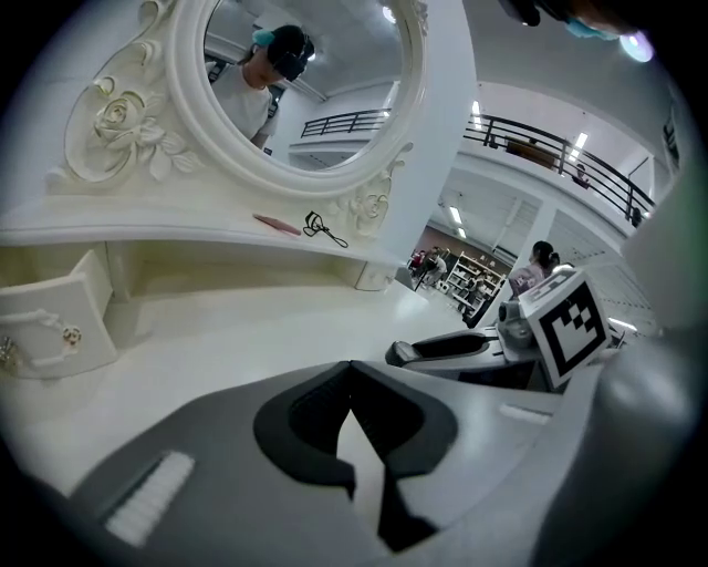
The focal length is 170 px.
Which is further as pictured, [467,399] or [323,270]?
[323,270]

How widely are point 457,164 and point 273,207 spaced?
3.34 meters

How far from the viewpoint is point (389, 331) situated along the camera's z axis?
0.930ft

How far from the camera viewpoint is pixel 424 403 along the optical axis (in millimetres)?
54

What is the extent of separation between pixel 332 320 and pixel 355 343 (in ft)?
0.16

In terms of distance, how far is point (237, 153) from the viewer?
0.17m

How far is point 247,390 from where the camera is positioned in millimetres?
61

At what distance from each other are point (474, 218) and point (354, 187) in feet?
15.95

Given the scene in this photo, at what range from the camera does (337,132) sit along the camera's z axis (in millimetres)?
3382

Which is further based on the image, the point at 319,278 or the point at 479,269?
the point at 479,269

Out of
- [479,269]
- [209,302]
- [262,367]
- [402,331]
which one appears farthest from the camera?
[479,269]

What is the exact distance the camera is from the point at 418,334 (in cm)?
31.5

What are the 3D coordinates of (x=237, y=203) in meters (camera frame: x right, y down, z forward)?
(-0.175, -0.120, 0.215)

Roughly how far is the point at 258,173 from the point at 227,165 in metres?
0.05

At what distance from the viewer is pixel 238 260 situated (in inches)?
10.06

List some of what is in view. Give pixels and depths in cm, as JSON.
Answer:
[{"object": "pink stick", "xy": [276, 225], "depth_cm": 21.7}, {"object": "black eyelash curler", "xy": [324, 229], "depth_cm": 29.8}]

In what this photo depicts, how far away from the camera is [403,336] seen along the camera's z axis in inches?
11.28

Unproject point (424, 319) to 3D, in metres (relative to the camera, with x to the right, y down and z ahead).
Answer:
(0.187, 0.098, 0.399)
